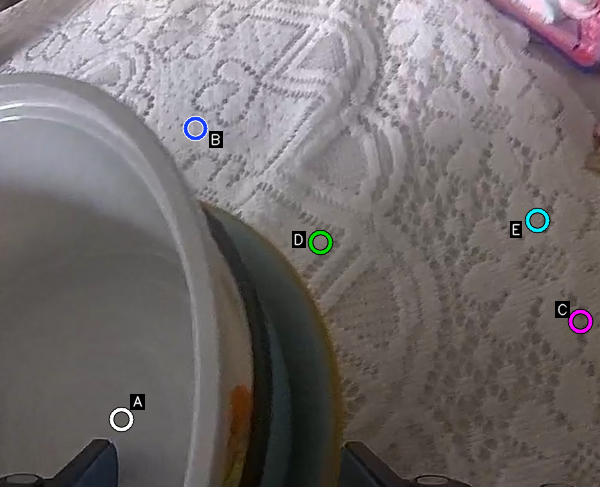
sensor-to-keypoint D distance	229 mm
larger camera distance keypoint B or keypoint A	keypoint B
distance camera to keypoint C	180 mm
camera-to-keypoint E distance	206 mm
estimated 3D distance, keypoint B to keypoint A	186 mm
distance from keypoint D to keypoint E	86 mm
